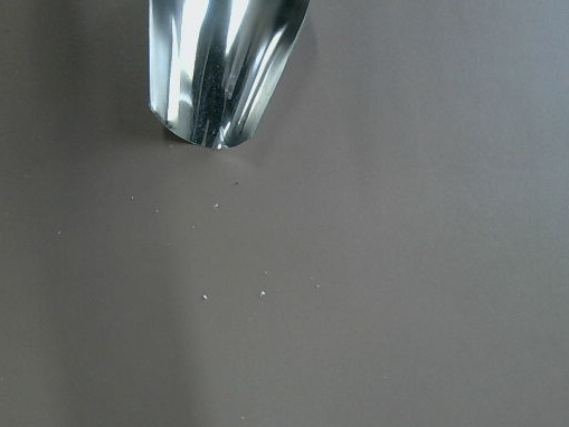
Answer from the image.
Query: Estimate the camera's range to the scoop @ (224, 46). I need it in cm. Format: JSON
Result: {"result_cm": 32.8}
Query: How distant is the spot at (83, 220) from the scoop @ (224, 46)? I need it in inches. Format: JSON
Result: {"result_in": 5.9}
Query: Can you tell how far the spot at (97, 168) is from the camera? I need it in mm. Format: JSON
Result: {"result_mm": 350}
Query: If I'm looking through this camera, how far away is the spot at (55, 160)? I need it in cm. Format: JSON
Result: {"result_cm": 35.0}
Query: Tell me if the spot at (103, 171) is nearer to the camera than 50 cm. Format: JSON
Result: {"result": true}
